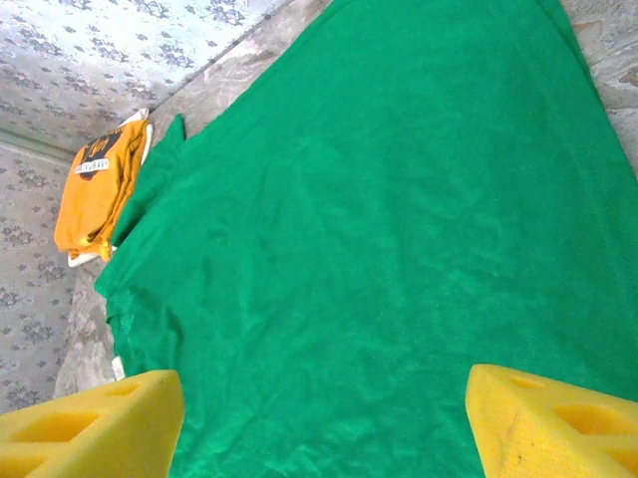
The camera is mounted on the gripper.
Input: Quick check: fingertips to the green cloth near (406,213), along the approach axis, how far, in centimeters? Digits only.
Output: 16.7
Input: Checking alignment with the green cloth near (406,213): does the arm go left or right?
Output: right
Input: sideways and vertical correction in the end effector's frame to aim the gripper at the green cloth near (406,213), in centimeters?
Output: 5.5 to the right and 2.1 down
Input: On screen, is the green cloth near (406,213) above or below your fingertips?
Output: above
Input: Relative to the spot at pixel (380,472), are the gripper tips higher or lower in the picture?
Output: higher
